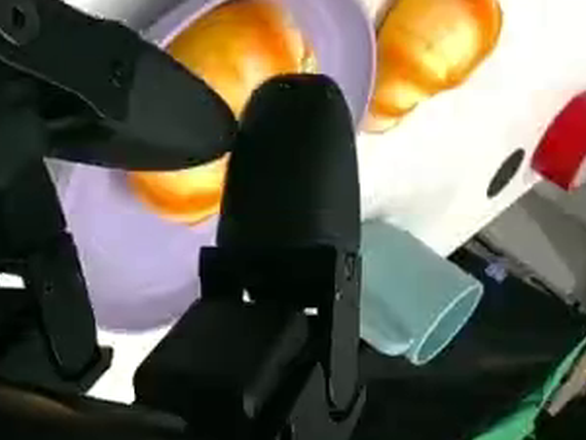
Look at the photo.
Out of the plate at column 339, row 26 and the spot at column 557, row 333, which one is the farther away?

the spot at column 557, row 333

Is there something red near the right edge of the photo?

Yes, a red object is partly visible at the right edge.

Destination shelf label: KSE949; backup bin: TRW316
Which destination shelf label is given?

KSE949

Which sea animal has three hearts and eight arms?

An octopus

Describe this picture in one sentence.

Black gripper fingers reach over a purple dish holding a golden-brown piece of bread, with another piece of bread and a teal cup nearby on a white surface.

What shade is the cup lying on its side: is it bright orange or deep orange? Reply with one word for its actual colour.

Teal

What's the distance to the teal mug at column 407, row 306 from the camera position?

21.5 inches

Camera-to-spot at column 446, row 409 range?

42.7 inches

